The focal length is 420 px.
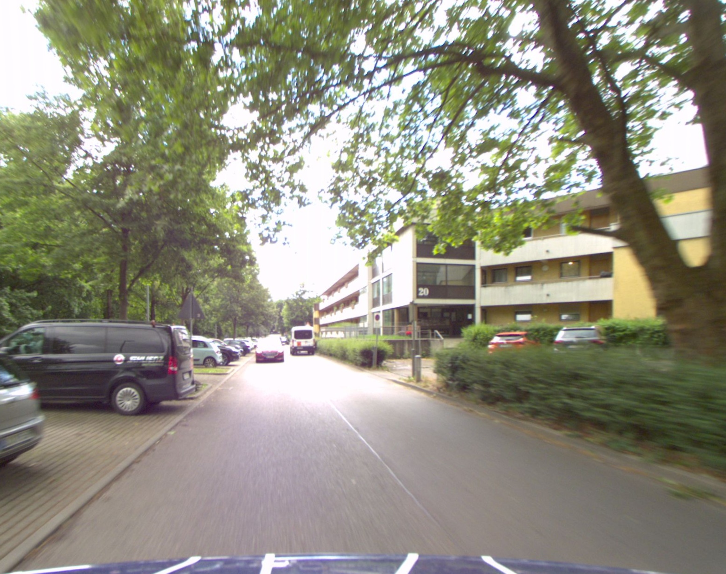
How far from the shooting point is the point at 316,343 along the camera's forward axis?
117 ft

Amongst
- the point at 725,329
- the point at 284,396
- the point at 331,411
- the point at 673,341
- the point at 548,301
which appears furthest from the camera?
the point at 548,301

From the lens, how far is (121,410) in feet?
23.4

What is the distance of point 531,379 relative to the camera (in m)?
7.07

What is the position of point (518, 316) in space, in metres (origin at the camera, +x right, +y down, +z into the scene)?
(10.10, 2.23, 31.92)

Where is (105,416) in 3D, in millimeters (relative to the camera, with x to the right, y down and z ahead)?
(-5479, 2696, 7821)

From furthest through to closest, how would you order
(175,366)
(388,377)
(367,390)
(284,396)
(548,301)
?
(548,301)
(388,377)
(367,390)
(284,396)
(175,366)

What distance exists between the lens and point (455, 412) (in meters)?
9.09

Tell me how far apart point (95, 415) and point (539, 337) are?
877 inches

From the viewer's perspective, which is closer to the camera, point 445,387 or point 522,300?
point 445,387

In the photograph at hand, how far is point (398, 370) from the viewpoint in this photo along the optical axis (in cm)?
1912

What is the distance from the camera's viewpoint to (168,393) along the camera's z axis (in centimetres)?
747

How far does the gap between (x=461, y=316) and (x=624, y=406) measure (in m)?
29.7

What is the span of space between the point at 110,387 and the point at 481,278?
27663mm

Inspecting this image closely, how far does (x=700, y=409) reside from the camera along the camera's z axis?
462 cm

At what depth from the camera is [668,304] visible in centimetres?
705

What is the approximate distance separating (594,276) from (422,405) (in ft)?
77.4

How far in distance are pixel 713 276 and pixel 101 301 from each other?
41.7 meters

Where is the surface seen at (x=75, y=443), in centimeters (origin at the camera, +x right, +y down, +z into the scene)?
(-453, 243, 566)

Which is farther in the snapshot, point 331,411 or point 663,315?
point 331,411

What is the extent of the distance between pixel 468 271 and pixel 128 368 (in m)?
29.0

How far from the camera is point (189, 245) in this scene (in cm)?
1072
